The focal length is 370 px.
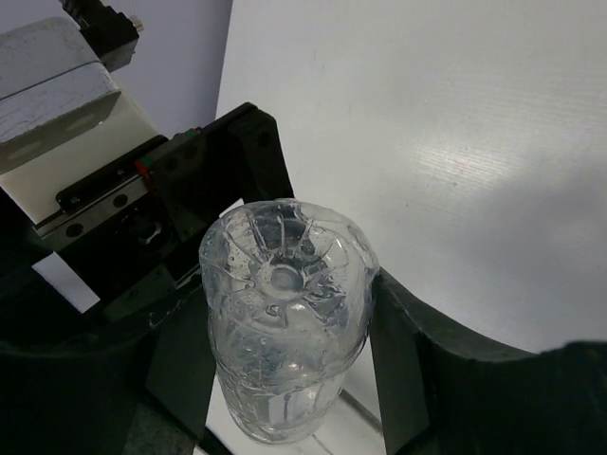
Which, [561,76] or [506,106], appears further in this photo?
[506,106]

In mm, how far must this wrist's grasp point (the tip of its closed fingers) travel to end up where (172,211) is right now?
61

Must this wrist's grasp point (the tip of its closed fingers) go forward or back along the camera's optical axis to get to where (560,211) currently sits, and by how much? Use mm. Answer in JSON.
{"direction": "forward", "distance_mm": 180}

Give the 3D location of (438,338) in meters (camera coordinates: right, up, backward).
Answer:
(0.026, -0.023, -0.076)

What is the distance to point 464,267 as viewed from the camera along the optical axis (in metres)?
0.40

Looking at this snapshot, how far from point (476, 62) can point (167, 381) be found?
0.41 metres

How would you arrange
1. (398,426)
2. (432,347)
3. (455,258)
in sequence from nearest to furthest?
(432,347), (398,426), (455,258)

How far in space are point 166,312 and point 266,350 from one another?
40 millimetres

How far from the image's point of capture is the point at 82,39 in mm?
104

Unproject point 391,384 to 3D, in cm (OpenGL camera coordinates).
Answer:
(2.1, -4.2, -9.8)

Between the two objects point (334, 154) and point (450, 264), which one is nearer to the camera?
point (450, 264)

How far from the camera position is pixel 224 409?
76.8 cm

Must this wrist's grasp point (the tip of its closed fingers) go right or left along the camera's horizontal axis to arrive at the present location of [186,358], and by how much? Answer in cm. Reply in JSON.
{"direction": "left", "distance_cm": 2.7}

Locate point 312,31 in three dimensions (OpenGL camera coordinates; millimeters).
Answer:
(1, 289, -553)

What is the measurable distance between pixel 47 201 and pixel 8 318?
41 mm

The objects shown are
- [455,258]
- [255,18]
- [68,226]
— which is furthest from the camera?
[255,18]

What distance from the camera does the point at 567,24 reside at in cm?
32.0

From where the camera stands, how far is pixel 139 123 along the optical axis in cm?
14.7

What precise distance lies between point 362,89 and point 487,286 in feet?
0.94

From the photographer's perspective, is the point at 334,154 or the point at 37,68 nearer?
the point at 37,68

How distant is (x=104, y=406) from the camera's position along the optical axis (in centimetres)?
6.1

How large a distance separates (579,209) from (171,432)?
35.7 centimetres

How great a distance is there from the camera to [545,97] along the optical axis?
13.14 inches

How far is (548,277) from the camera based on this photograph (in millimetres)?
337

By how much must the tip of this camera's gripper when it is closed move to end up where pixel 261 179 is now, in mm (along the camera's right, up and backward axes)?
(-17, 40, -21)

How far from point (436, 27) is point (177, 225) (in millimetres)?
382

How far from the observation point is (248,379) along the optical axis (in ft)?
0.41
